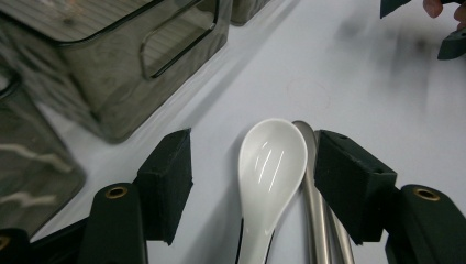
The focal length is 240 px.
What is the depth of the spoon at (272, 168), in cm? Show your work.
Real size ≈ 7.8 cm
Opposite edges: (272, 235), (273, 119)
Size in pixels = √((273 − 272)² + (235 − 119)²) = 116 px
Distance from the camera = focal length × real size ÷ size in pixels = 240 × 7.8 ÷ 116 = 16.1 cm
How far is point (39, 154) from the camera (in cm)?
10.0
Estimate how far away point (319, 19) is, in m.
0.287
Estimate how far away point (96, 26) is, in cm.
22.0
